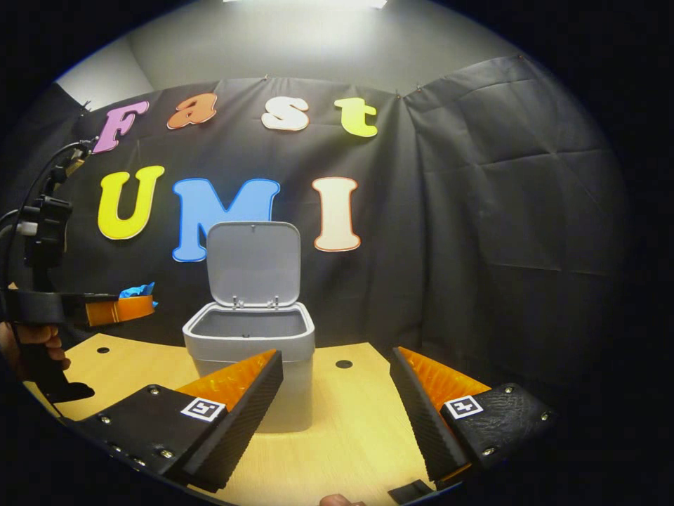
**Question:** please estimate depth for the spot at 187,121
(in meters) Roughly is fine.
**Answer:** The spot at 187,121 sits about 0.59 meters away.

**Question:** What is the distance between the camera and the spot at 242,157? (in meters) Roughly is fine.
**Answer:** About 0.67 meters.

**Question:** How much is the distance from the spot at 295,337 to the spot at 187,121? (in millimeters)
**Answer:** Just about 961 millimeters.

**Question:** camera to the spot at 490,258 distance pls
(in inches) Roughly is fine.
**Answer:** 25 inches.

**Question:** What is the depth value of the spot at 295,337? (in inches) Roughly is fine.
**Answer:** 12 inches or so.

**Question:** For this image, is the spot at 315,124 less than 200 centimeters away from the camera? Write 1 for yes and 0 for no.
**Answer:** 1

